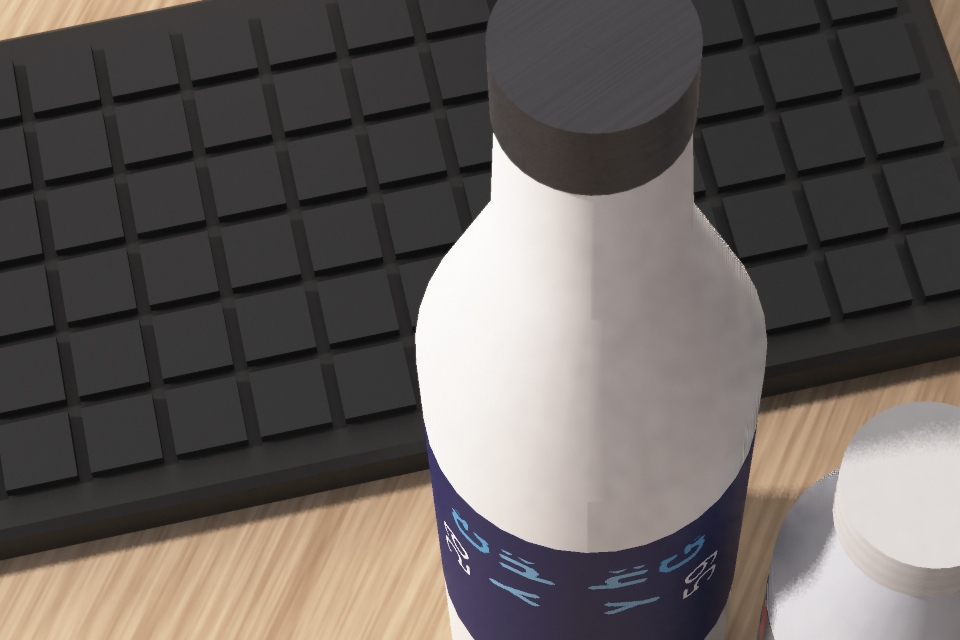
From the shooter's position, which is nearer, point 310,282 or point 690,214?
point 690,214

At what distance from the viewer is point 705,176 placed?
589 mm

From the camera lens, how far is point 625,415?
0.406m

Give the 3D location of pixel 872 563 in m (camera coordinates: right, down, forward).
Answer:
(0.065, 0.040, 0.420)

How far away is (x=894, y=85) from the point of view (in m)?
0.598

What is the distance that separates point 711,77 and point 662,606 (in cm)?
16.8

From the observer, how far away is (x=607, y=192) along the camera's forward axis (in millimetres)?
357

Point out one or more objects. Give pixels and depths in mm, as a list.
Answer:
- bottle (591, 344): 394 mm

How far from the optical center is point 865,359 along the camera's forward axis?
569mm

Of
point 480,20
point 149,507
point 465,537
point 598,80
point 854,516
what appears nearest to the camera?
point 598,80

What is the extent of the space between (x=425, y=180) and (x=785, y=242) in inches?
3.33

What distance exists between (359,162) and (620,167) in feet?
0.799

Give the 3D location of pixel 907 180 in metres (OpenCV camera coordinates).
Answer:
(0.098, -0.032, 0.583)

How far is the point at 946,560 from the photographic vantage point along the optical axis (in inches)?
16.26

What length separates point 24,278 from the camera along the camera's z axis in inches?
22.81

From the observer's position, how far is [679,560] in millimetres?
455

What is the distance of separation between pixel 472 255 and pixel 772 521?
0.180 metres

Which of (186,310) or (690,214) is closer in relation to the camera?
(690,214)
